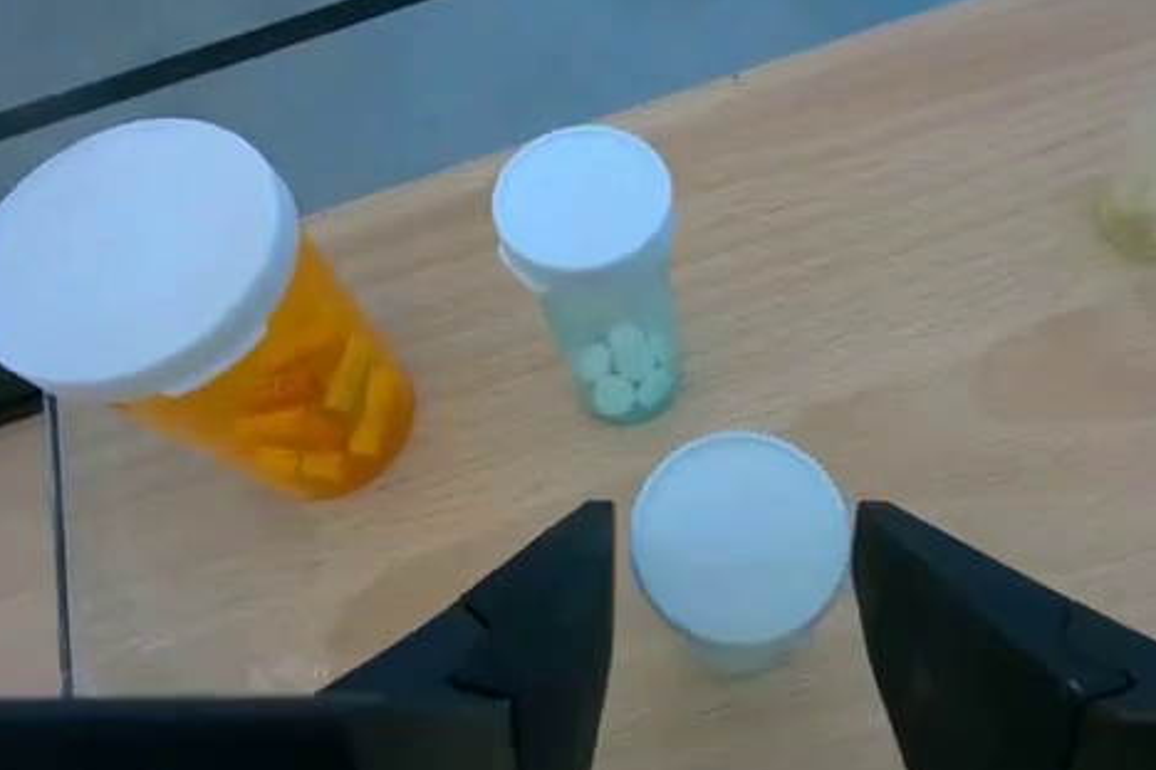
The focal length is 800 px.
Input: Is the white cap at 137,248 skinnier than 0.7 inches?
Output: no
Input: Work out the camera-relative left/right, up/down and forward/back move that takes the orange white-capped bottle at 159,300 to the spot where the white cap at 137,248 is.
Output: 0.2 inches left, 0.3 inches up, 0.1 inches forward
